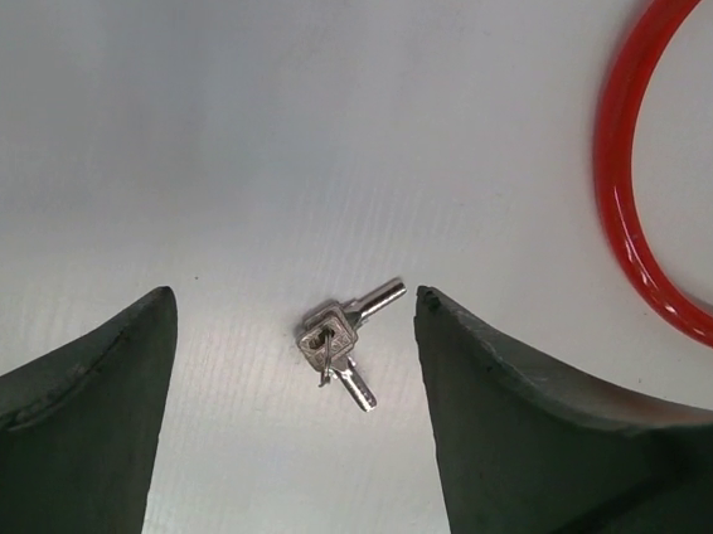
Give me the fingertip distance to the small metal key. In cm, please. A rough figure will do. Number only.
6
